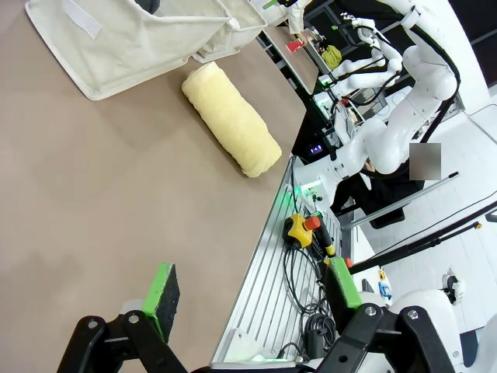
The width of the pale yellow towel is 8 cm.
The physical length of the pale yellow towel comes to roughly 21 cm.
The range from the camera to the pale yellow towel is 46 cm.
